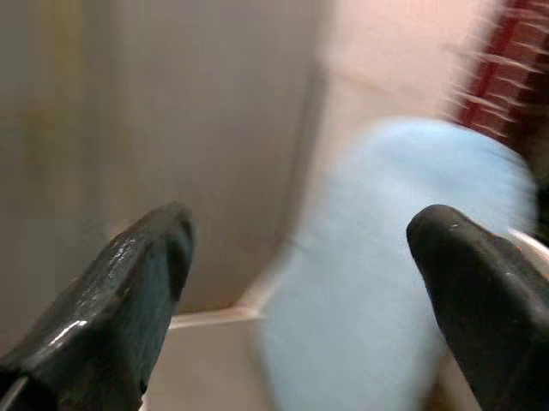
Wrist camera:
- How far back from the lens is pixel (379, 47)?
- About 60.0 cm.
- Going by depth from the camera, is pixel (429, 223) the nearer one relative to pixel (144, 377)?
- No.
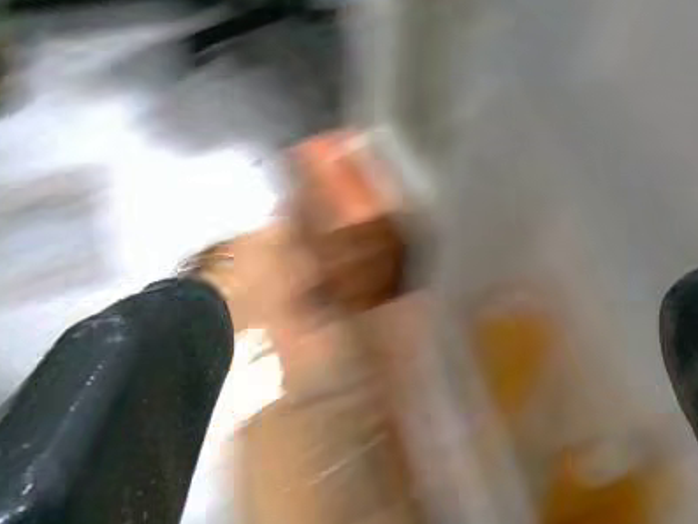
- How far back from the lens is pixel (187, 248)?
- About 117.4 cm.
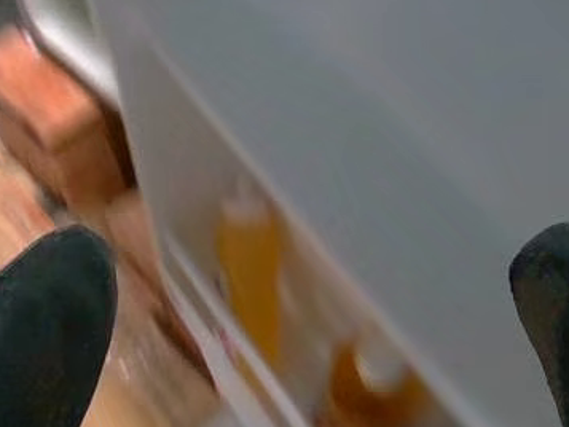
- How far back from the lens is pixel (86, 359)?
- About 8.9 cm.
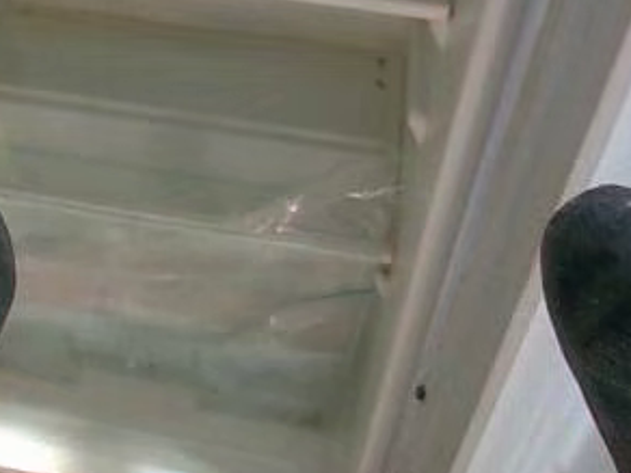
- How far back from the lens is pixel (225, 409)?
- About 73.0 cm.
